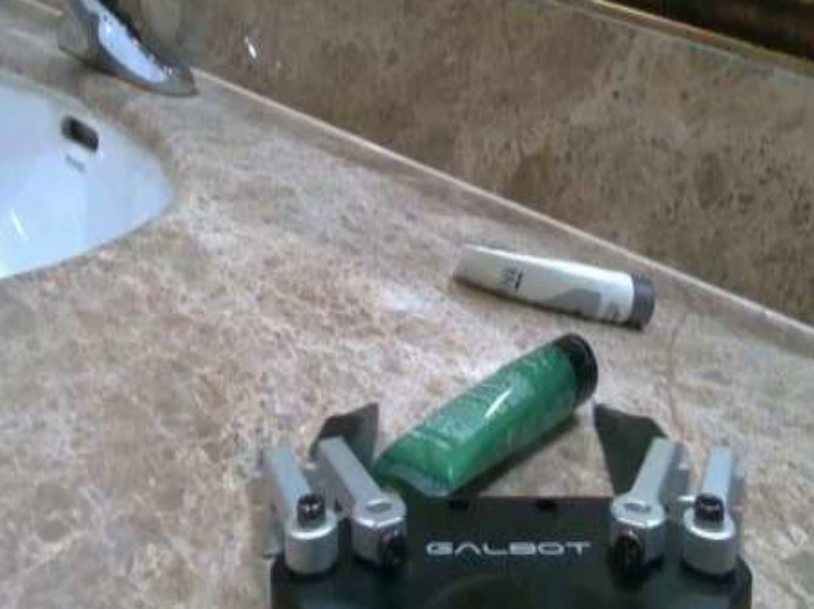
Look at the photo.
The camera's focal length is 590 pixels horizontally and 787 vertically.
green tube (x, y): x=490, y=414
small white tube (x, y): x=553, y=283
